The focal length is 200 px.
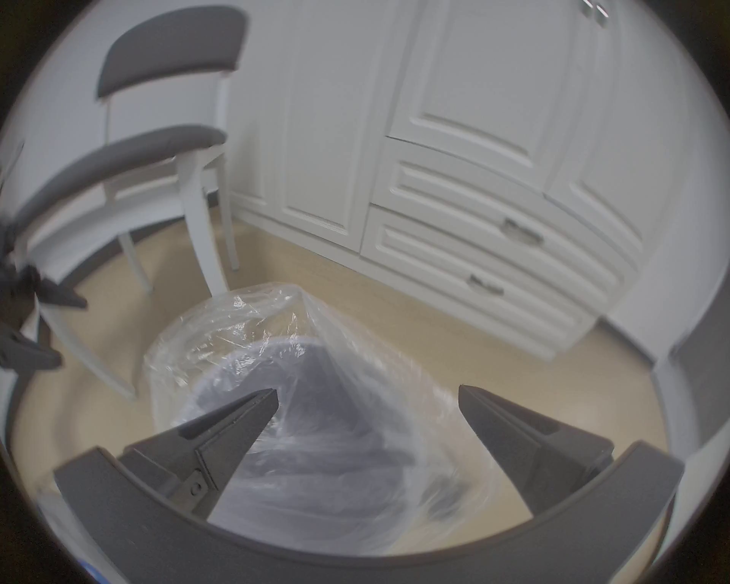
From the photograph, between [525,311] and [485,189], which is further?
[525,311]

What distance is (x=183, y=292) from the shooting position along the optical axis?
48.8 cm

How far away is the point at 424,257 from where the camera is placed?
0.56 metres

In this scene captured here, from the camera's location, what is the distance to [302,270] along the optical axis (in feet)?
2.21

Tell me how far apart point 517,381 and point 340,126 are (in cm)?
89.2

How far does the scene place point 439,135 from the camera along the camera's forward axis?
1.177ft

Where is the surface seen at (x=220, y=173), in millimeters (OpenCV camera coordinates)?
(-373, -306, 388)

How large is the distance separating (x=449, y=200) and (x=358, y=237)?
29.9 centimetres

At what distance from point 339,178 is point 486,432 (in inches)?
24.49

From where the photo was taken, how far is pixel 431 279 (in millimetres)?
593

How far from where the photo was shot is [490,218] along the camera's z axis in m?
0.41

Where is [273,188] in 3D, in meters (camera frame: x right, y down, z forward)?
(-0.344, -0.393, 0.651)

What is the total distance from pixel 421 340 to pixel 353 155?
21.64 inches

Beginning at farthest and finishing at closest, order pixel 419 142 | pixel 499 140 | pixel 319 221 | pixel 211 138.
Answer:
pixel 319 221
pixel 419 142
pixel 499 140
pixel 211 138

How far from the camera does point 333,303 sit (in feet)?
1.93

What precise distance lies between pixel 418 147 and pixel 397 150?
54mm

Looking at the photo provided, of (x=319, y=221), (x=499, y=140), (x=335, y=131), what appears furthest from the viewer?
(x=319, y=221)

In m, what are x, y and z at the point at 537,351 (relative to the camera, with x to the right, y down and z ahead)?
(0.613, 0.210, 0.547)

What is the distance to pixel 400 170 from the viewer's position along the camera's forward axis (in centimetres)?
44.3

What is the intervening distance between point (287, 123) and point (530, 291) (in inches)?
34.97

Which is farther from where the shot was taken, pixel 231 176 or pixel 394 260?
pixel 231 176

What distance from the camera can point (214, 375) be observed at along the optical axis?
5.85 inches

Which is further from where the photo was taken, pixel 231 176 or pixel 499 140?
pixel 231 176
